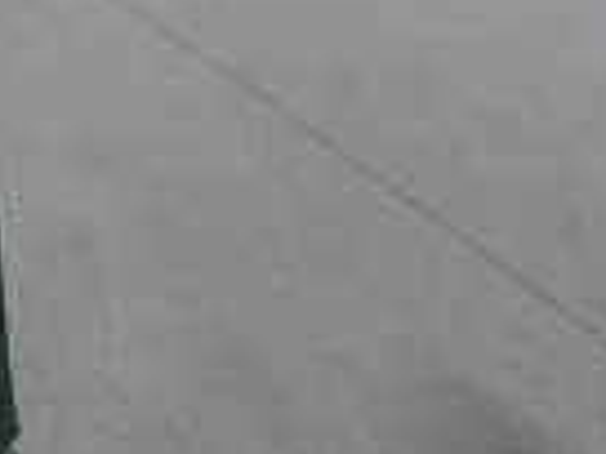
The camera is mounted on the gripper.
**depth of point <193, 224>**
~0.141 meters

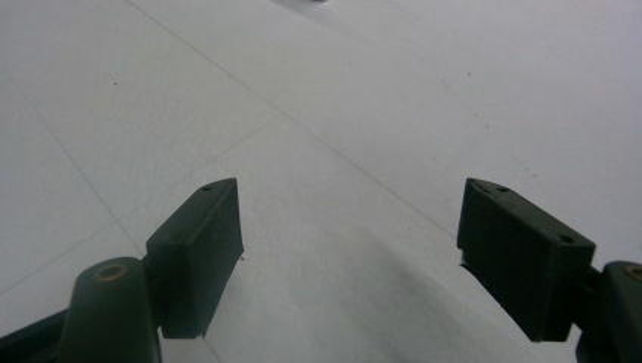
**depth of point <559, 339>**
~0.071 meters

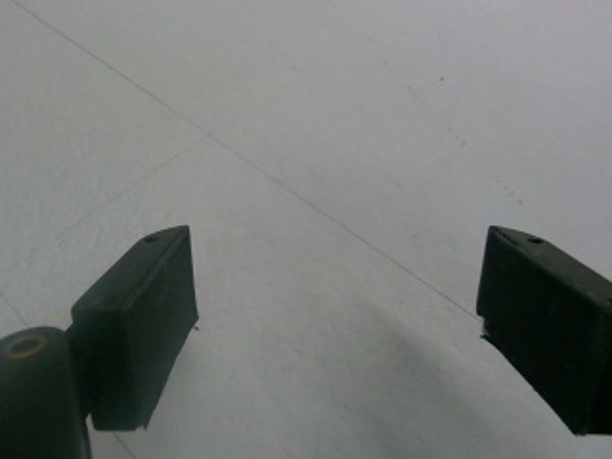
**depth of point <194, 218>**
~0.150 meters

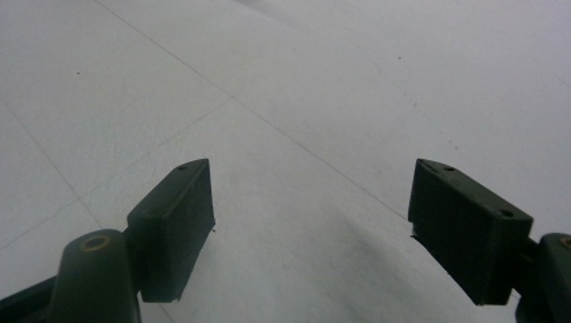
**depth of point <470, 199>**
~0.072 meters

